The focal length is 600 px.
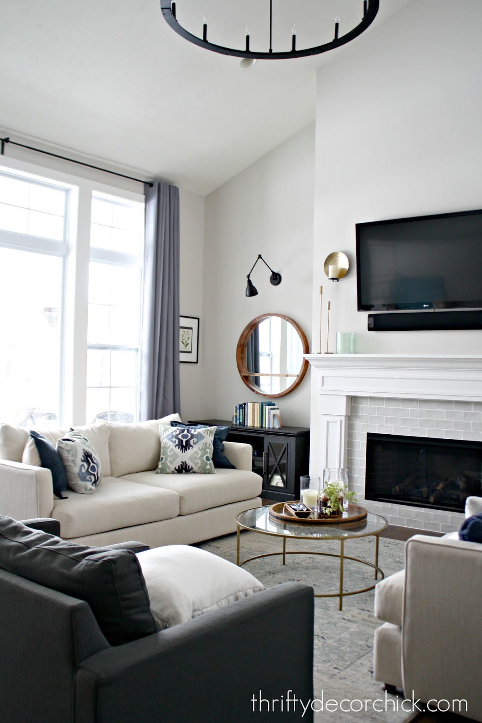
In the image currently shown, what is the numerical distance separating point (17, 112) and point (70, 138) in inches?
20.3

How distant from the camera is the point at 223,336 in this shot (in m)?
6.20

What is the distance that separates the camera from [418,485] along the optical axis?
4559 mm

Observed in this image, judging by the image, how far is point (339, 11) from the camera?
13.9 ft

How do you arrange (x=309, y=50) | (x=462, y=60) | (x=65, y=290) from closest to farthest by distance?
(x=309, y=50) → (x=462, y=60) → (x=65, y=290)

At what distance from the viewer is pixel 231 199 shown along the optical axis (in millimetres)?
6168

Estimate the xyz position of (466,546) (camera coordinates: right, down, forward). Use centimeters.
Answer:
(71, 58, 189)

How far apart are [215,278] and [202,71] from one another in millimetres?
2176

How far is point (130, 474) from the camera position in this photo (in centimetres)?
420

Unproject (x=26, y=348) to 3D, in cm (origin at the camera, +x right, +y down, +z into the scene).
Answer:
(-173, -10, 488)

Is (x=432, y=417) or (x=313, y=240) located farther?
(x=313, y=240)

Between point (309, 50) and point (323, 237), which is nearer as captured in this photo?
point (309, 50)

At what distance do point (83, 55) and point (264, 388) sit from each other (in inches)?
125

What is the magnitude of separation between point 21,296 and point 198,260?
205 cm

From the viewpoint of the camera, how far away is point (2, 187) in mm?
4719

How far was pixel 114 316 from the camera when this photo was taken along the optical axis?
5.55 metres

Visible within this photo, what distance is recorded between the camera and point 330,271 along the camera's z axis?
478 cm

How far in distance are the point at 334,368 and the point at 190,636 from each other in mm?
3609

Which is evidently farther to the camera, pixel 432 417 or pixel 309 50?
pixel 432 417

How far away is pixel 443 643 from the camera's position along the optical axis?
6.24ft

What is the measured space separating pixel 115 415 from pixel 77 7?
10.7ft

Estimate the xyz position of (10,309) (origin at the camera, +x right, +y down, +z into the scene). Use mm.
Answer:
(-1830, -415, 4789)

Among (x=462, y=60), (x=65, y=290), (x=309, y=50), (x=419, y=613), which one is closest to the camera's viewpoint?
(x=419, y=613)
